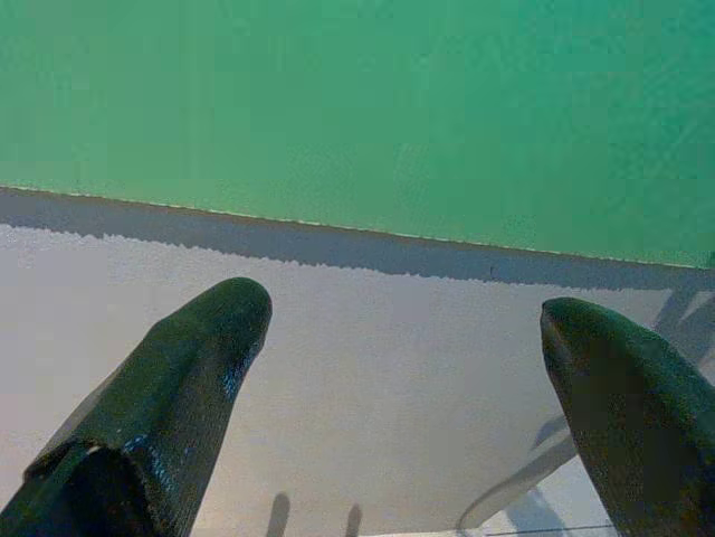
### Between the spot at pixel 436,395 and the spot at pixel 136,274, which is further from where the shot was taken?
The spot at pixel 436,395.

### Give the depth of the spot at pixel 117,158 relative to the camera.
Roughly 16.1 centimeters.

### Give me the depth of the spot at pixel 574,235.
Roughly 22.0 centimeters from the viewpoint.

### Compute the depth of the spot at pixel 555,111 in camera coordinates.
The spot at pixel 555,111 sits about 17.0 centimeters away.

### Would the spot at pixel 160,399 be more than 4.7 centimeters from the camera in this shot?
Yes.

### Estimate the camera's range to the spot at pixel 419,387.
Estimated at 32.9 centimeters.

